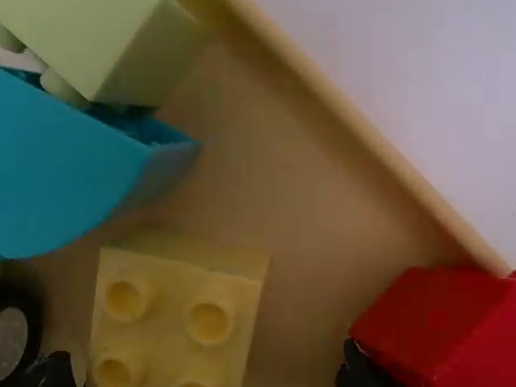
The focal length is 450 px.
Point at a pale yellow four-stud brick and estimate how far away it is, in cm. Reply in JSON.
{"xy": [175, 337], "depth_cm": 8.6}
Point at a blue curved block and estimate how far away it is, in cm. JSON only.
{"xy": [43, 166], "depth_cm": 7.4}
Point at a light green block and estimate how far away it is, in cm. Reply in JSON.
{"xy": [74, 14], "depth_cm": 6.8}
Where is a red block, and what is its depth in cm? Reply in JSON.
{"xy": [472, 350], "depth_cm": 6.4}
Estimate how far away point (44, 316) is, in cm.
11.7
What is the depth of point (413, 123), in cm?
8.9
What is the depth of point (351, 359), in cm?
8.8
